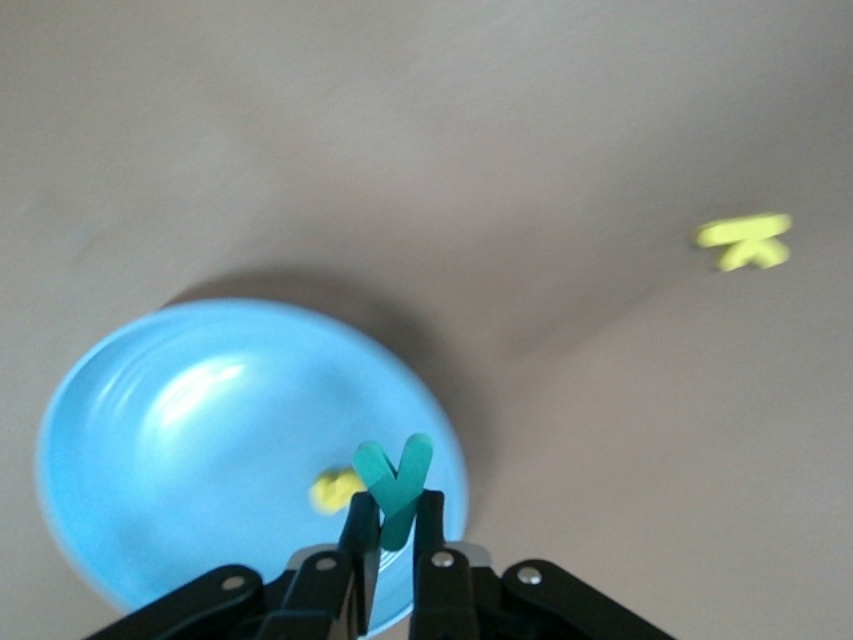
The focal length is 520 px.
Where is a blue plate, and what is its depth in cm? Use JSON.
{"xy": [191, 432], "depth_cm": 25.0}
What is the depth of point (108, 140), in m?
0.21
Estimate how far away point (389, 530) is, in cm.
14.8
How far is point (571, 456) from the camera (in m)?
0.26
